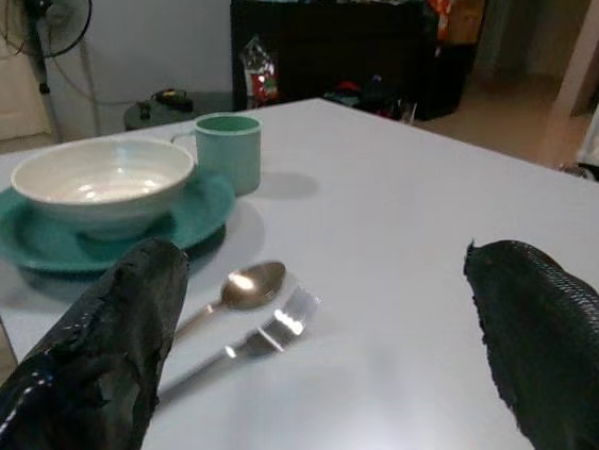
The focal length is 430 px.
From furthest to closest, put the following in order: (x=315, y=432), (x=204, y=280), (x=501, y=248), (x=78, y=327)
(x=204, y=280)
(x=315, y=432)
(x=501, y=248)
(x=78, y=327)

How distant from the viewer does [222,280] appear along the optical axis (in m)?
0.380

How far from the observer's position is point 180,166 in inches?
17.28

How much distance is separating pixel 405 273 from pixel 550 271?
1.064 ft

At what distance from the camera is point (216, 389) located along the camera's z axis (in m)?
0.281

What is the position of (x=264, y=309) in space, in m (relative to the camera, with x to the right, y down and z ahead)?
(-0.028, 0.068, 0.347)

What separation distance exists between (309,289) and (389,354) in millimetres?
91

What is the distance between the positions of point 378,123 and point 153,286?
789 millimetres

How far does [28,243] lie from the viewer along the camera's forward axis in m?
0.381

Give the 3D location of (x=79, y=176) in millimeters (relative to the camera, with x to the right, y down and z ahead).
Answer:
(-221, -49, 430)

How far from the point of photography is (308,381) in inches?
11.47

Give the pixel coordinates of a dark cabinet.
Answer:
(330, 47)

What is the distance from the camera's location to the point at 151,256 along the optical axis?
0.085 m

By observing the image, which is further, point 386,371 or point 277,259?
point 277,259

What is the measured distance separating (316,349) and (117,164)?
28.4 centimetres

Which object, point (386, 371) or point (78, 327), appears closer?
point (78, 327)

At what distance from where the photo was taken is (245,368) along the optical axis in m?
0.297

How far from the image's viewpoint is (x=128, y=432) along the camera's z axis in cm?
7.0
